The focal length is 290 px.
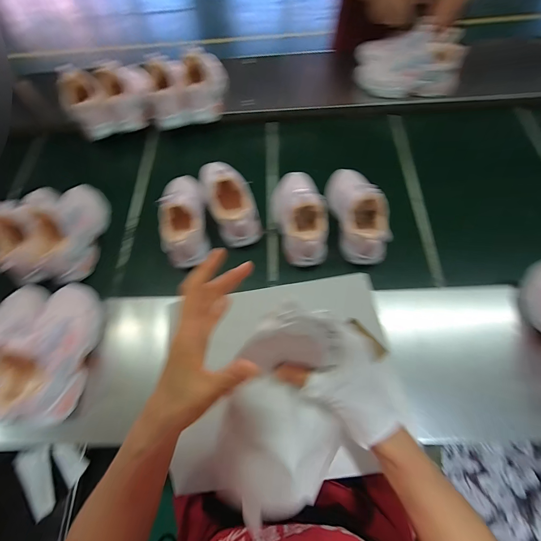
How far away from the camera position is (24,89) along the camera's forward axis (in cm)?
66.6

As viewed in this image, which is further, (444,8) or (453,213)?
(453,213)

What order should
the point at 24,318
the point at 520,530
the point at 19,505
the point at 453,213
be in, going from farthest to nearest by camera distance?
the point at 453,213 > the point at 19,505 > the point at 520,530 > the point at 24,318

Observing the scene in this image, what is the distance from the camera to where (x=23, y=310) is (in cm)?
47.8

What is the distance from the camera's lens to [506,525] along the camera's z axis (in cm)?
65.0

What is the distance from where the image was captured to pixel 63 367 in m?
0.436

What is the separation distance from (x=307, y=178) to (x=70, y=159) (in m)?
0.585

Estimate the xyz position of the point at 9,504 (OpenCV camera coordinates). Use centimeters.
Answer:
(-65.4, 58.7, 71.6)

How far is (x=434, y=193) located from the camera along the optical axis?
112.6cm

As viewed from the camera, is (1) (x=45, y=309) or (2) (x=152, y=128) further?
(2) (x=152, y=128)

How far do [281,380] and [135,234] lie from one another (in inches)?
20.06

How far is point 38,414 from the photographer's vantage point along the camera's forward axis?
409 millimetres

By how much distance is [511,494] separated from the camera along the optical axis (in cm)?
68.3

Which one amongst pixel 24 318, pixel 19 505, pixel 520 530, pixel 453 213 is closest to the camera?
pixel 24 318

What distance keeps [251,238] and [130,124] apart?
44.6cm

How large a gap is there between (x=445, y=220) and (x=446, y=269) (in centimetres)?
18.3

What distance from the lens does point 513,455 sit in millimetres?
706

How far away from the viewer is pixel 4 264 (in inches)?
20.02

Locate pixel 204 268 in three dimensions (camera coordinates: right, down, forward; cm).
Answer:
(-5.8, -0.2, 25.1)

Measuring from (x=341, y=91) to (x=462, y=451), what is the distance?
1072mm

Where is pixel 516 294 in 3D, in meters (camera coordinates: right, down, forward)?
(0.432, 0.042, 0.501)

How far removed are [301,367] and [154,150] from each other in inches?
26.95

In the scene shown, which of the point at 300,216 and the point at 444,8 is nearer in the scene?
the point at 300,216
